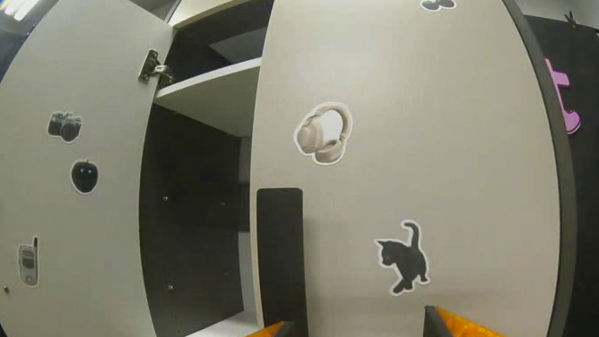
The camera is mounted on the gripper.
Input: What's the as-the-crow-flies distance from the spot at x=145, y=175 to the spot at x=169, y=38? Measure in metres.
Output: roughly 0.273 m
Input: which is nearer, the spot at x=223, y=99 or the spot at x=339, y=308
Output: the spot at x=339, y=308
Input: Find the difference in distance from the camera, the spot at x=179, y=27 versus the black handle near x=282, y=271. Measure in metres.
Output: roughly 0.229 m
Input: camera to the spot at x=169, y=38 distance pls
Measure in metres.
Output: roughly 0.431 m
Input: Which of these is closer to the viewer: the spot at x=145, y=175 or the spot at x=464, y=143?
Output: the spot at x=464, y=143
